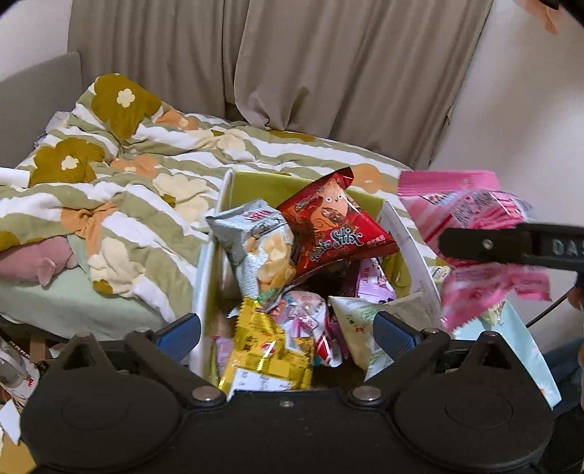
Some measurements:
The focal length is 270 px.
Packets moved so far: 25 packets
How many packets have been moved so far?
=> So far, 25 packets have been moved.
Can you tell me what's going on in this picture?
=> A black robotic gripper is in a bedroom near an open box of colourful packets, with a pink packet held up at the right beside another dark device.
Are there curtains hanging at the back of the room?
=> Yes, there are.
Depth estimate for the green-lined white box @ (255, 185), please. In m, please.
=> 0.361
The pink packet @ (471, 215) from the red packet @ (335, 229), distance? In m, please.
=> 0.144
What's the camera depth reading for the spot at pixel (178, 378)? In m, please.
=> 0.066
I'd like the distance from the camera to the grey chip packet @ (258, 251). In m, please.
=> 0.245
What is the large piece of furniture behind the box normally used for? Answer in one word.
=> Sleeping
